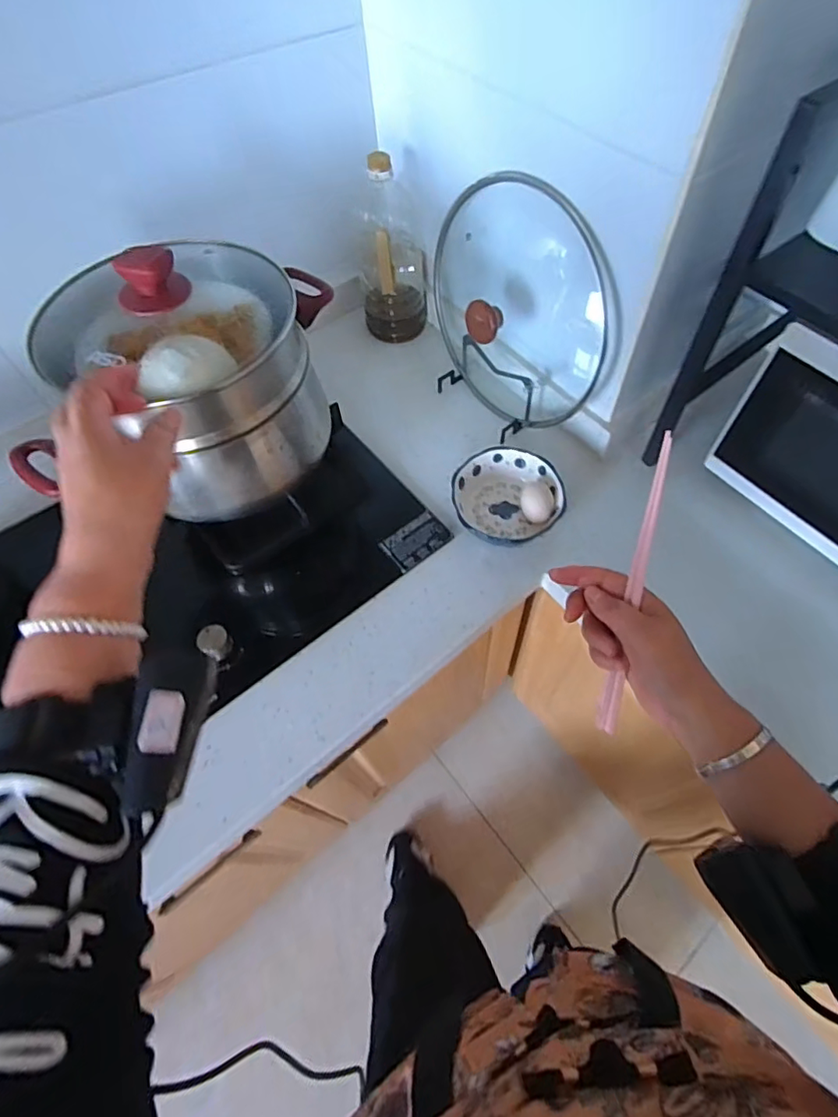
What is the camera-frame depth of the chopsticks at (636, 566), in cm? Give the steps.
Edge pixels: (669, 429), (604, 731)
Actual span across the view ≈ 22.6 cm
Span in the image = √((669 - 604)² + (731 - 429)²) = 309 px
Focal length ≈ 560 px
Distance from the camera = focal length × actual span / span in the image = 560 × 22.6 / 309 = 41.0 cm
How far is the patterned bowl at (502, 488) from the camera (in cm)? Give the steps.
Edge pixels: (451, 494), (565, 495)
Actual span across the view ≈ 15.6 cm
Span in the image = √((565 - 451)² + (495 - 494)²) = 114 px
Distance from the camera = focal length × actual span / span in the image = 560 × 15.6 / 114 = 76.6 cm
